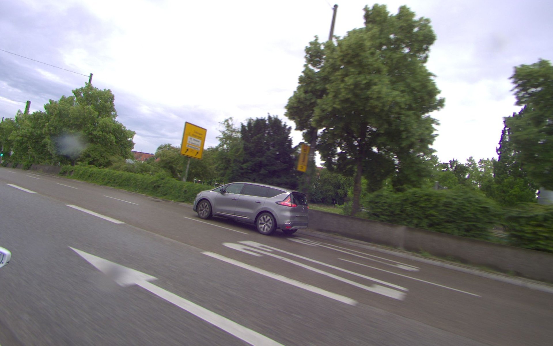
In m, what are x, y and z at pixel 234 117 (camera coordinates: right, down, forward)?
(-2.70, -3.79, 17.71)

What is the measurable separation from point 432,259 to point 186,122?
1479 cm

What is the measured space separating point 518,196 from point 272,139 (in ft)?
117

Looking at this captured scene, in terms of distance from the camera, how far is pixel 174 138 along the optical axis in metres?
17.6

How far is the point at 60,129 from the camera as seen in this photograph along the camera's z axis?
27.4 m

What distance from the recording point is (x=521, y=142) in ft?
35.9

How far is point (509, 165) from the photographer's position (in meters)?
36.4

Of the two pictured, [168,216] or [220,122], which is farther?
[220,122]

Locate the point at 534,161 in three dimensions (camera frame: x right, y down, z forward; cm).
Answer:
(1014, -71, 1123)

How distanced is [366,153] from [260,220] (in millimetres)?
7723

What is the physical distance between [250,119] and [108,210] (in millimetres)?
10263

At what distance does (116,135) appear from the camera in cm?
2930

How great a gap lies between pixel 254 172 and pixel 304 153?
10.4 feet

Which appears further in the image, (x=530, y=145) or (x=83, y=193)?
(x=83, y=193)

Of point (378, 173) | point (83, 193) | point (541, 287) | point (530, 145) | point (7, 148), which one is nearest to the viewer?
point (541, 287)

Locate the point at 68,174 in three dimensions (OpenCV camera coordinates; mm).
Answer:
(-19232, -529, 26116)

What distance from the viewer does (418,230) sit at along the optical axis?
398 inches

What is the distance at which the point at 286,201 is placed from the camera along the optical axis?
372 inches

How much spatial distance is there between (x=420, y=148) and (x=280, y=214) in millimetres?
7831

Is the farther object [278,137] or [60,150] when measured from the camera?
[60,150]

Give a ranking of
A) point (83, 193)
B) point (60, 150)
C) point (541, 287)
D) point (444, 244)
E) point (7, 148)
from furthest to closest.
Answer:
point (7, 148)
point (60, 150)
point (83, 193)
point (444, 244)
point (541, 287)

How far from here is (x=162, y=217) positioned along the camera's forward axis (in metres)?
9.37

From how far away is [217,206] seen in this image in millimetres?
10608
